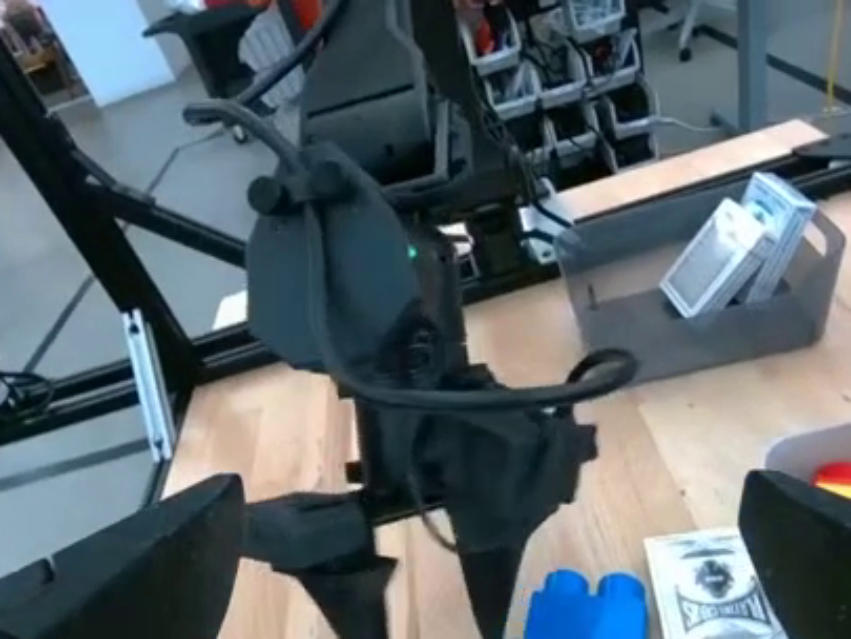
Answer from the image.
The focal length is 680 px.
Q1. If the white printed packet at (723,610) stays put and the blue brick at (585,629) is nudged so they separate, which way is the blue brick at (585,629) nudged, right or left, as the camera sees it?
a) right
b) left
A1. b)

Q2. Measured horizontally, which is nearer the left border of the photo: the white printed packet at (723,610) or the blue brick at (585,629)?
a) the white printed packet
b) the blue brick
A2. b)

